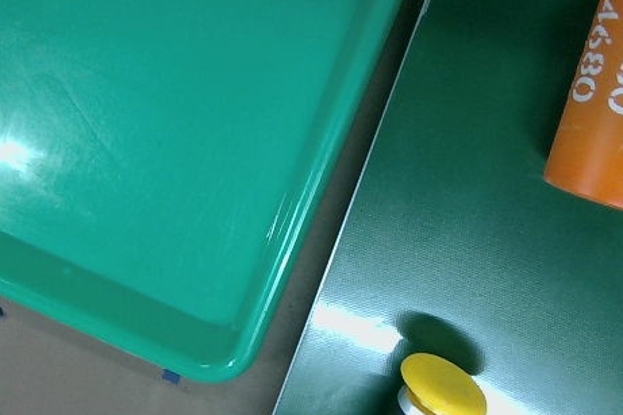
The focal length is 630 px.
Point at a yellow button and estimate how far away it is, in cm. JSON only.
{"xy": [442, 388], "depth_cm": 25.1}
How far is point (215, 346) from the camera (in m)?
0.335
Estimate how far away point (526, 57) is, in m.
0.240
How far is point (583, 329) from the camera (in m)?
0.258
